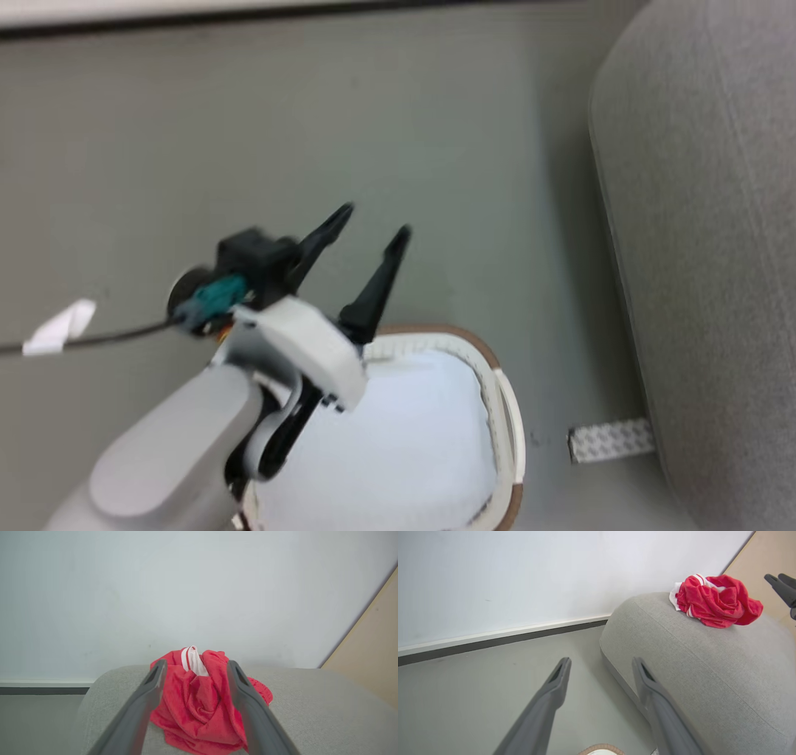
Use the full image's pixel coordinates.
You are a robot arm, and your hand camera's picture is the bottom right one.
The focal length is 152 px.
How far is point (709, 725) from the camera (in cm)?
34.4
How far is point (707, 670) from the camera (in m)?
0.349
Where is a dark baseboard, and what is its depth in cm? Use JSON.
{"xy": [506, 638], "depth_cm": 59.6}
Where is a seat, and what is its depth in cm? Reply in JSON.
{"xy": [693, 662], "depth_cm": 36.3}
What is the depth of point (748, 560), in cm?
112.1
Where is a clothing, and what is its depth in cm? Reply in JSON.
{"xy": [715, 601], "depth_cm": 40.0}
